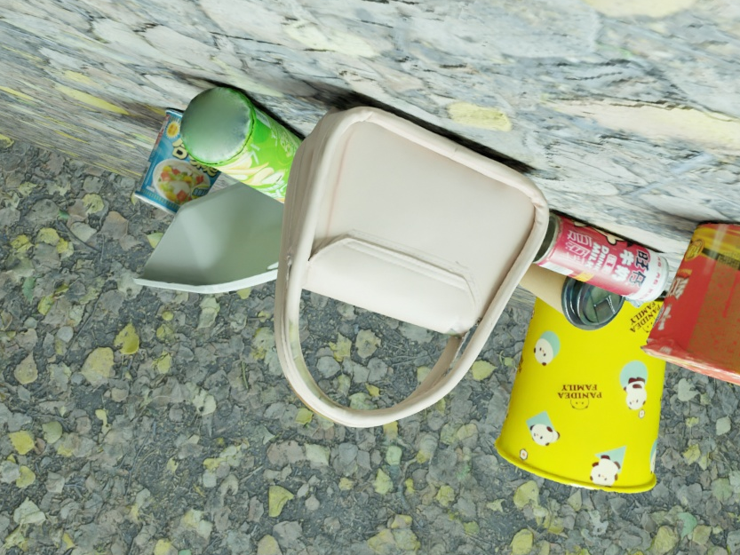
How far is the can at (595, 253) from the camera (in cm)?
80.5
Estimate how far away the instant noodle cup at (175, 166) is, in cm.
96.8
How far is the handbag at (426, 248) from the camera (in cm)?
63.0
